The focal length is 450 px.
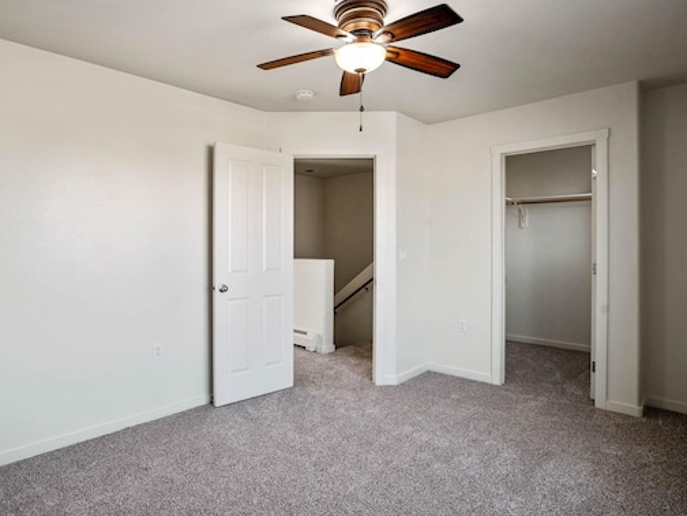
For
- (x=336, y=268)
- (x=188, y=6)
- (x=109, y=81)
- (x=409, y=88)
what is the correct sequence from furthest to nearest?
1. (x=336, y=268)
2. (x=409, y=88)
3. (x=109, y=81)
4. (x=188, y=6)

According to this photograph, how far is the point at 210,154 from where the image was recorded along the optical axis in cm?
343

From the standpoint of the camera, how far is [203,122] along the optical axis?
3388 mm

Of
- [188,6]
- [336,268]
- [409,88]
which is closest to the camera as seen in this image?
[188,6]

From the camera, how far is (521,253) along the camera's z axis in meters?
5.76

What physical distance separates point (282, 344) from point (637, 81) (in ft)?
10.8

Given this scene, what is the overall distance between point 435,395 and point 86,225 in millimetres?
2911

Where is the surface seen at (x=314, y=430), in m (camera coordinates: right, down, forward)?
(-0.20, 1.14, 2.95)

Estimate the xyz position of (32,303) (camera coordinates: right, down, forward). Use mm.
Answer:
(-1849, 270, 2500)

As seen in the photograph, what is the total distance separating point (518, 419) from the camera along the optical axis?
10.6 ft

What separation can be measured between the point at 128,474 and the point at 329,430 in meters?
1.24

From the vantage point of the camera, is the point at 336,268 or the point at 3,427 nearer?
the point at 3,427

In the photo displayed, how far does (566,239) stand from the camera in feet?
17.9

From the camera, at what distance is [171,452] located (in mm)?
2585

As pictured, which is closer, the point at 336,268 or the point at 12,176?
the point at 12,176

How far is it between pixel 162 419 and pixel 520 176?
4.83 metres

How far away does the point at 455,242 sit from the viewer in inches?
168

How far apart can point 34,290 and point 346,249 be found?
4.77m

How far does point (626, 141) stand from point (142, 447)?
3.92 metres

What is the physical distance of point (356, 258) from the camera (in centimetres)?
677

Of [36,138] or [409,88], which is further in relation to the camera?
[409,88]

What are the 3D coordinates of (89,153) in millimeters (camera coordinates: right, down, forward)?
(-1633, -670, 2734)

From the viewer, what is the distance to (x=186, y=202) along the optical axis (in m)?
3.27
